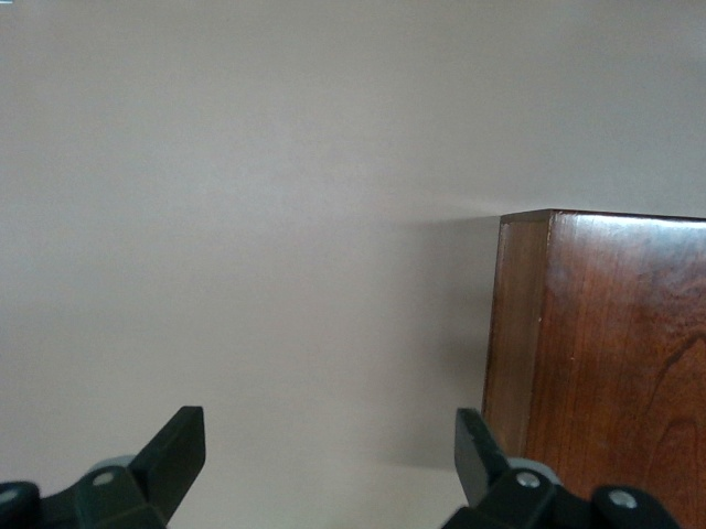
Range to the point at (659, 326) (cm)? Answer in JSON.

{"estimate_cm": 42.7}

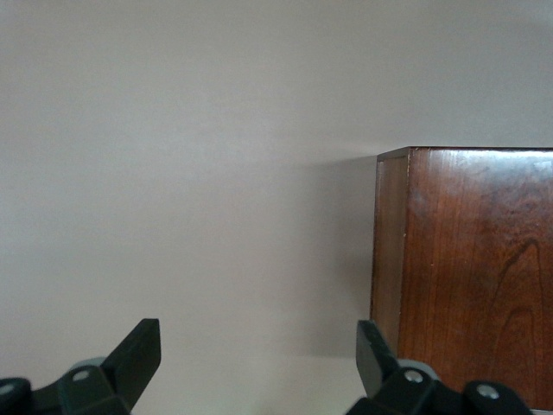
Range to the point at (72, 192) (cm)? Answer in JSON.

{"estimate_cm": 69.7}

